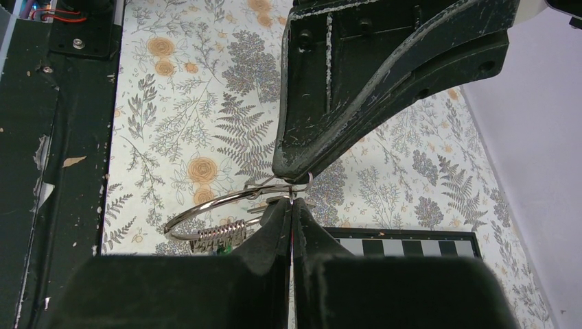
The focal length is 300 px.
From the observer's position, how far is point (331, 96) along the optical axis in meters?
0.14

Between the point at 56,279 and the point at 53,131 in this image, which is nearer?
the point at 56,279

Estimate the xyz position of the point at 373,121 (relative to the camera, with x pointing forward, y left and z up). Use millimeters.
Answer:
(142, -38, 22)

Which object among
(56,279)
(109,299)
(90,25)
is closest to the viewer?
(109,299)

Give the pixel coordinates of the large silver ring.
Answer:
[207,206]

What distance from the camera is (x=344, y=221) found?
45.5cm

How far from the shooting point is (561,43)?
1.785 ft

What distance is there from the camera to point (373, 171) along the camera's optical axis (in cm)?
51.1

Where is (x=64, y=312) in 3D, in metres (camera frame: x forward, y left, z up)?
(0.030, 0.024, -0.015)

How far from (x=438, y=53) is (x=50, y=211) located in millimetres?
404

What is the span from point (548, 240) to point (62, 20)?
89.6 centimetres

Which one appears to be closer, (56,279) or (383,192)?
(56,279)

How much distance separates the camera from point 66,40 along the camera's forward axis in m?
0.41

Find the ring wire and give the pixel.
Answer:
[235, 196]

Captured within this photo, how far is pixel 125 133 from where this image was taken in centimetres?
39.3

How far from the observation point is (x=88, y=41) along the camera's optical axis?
0.41 meters

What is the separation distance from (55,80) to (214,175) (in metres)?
0.24

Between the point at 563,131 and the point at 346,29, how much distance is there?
613mm

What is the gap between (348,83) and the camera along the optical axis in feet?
0.45
